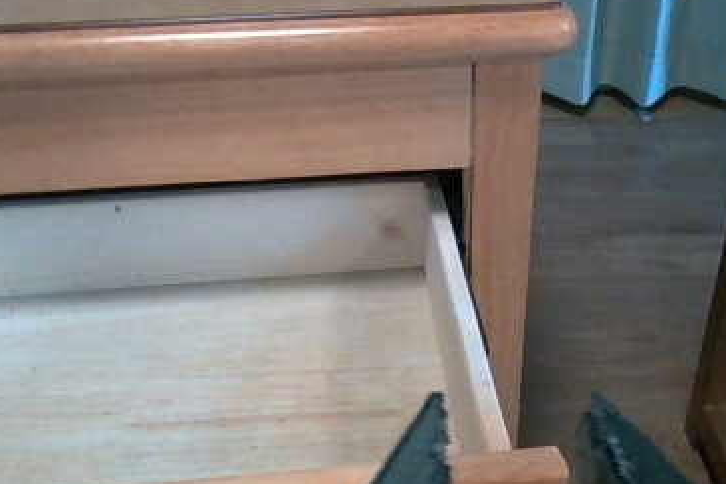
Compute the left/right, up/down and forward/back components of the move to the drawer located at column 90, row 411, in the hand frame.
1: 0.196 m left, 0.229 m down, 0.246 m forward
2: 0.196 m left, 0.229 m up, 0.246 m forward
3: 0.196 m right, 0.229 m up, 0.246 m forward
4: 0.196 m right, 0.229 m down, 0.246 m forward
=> 1
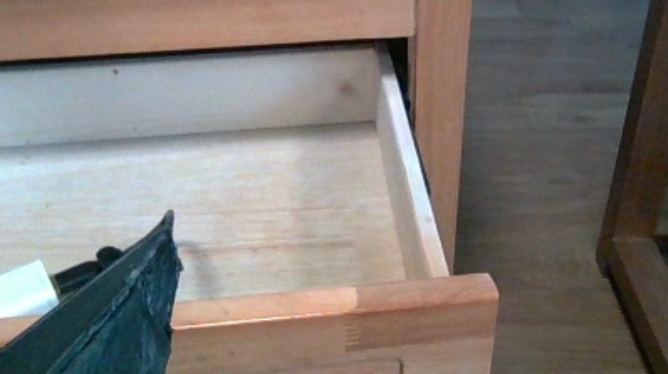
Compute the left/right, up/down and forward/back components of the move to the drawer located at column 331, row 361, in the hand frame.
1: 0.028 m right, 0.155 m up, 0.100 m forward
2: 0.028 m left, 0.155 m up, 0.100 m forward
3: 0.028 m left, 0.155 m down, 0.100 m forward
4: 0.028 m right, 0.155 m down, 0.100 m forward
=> 3
